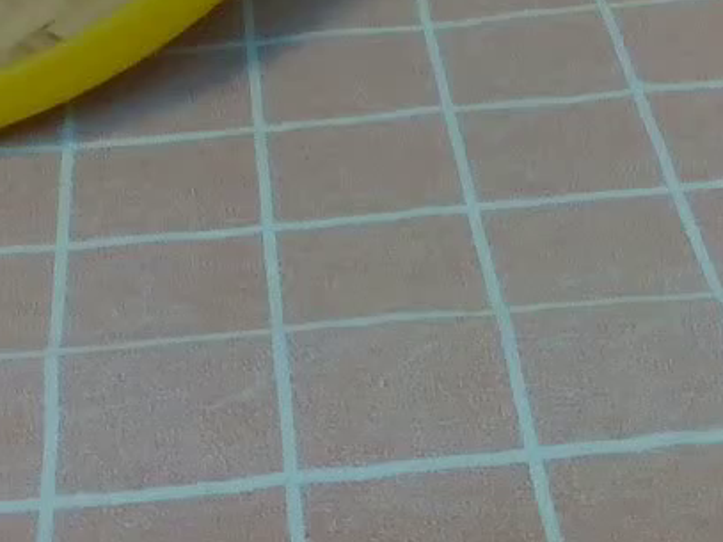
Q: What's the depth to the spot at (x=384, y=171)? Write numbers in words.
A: thirty-eight centimetres
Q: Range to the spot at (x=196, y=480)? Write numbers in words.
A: thirty-one centimetres
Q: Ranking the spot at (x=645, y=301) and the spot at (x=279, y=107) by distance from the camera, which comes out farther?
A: the spot at (x=279, y=107)
